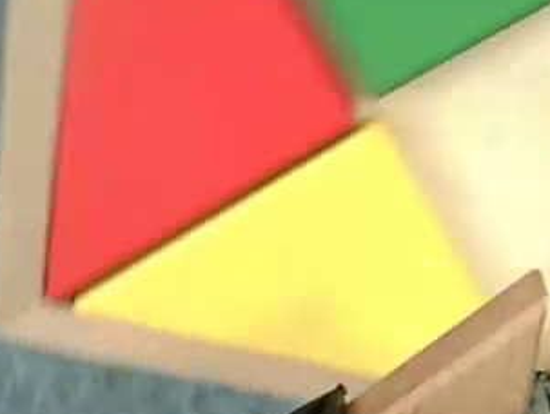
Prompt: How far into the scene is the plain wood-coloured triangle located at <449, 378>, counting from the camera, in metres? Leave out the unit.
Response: 0.114

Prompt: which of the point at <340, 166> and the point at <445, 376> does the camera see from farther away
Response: point at <340, 166>

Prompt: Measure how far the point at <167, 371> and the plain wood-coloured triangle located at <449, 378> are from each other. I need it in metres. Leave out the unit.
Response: 0.078

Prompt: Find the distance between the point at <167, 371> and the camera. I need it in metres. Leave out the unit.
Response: 0.175

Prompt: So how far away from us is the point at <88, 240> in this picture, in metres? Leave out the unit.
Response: 0.157

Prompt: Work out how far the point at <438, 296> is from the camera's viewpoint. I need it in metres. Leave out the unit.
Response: 0.153

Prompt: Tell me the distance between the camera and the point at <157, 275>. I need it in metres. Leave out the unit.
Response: 0.159

